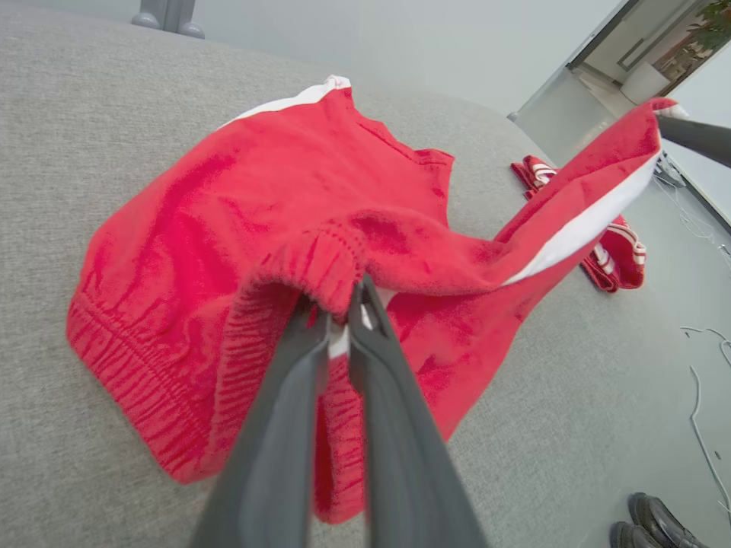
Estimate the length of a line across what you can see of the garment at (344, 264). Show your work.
True span ≈ 25.9 cm
Opposite edges: (68, 311), (612, 219)
Apparent span = √((612 − 68)² + (311 − 219)²) = 552 px
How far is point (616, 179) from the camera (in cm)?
19.1
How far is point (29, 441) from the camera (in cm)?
12.4
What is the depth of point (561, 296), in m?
0.340
